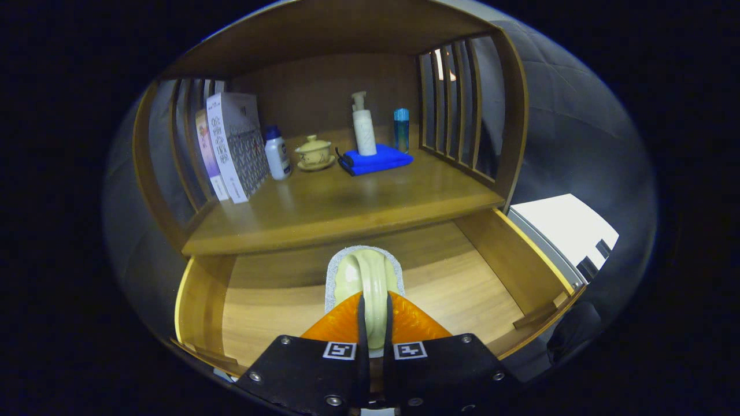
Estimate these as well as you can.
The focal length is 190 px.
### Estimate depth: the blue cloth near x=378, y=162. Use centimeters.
36.0cm

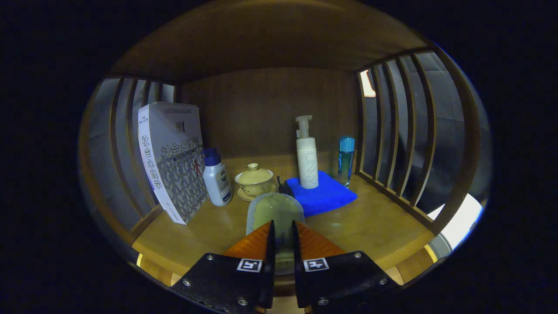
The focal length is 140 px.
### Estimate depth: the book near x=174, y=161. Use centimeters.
19.8cm

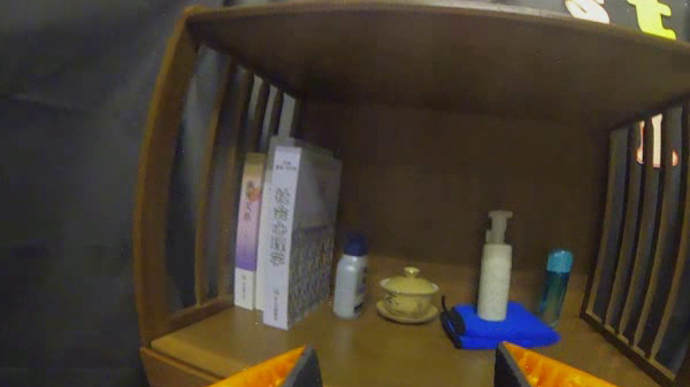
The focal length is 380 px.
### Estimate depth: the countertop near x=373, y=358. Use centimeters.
37.0cm

